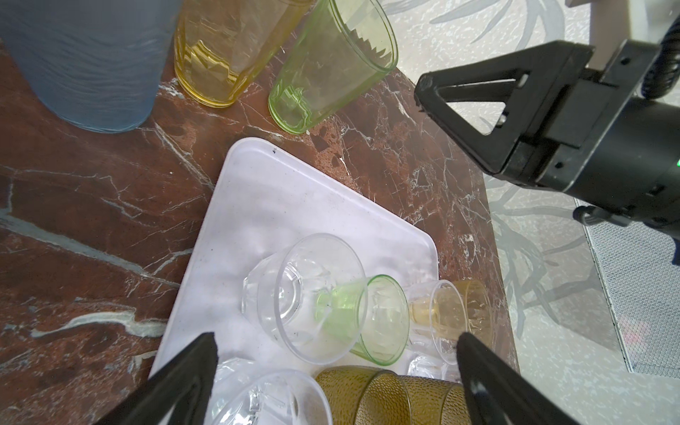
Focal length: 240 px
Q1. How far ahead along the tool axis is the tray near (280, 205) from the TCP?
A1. 17.7 centimetres

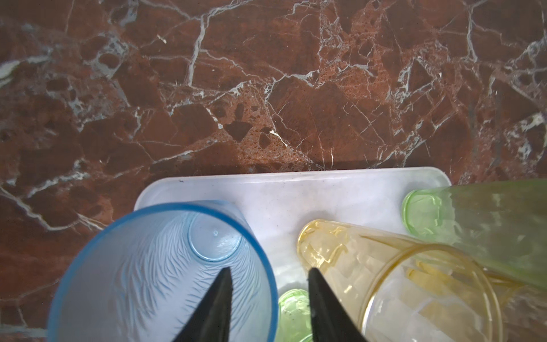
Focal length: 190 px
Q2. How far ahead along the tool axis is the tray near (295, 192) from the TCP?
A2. 13.0 centimetres

